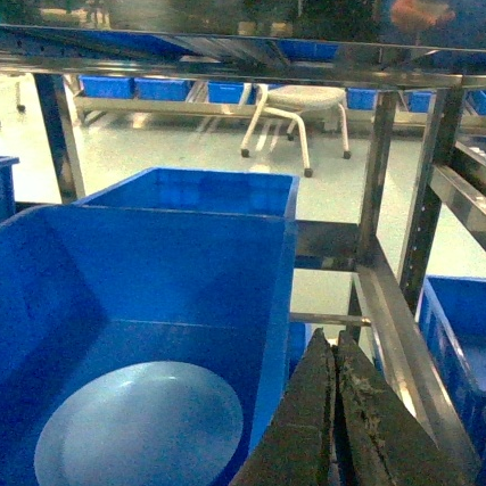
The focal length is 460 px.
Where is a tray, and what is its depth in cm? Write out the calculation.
Location: (140, 431)
Endpoints: (41, 432), (243, 432)
Apparent size = 243 - 41 = 202 px
Actual size ≈ 18.8 cm
Distance from the camera = focal length * actual size / apparent size = 460 * 18.8 / 202 = 42.8 cm
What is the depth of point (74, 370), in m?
0.535
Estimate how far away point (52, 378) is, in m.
0.520
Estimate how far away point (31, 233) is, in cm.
54.5
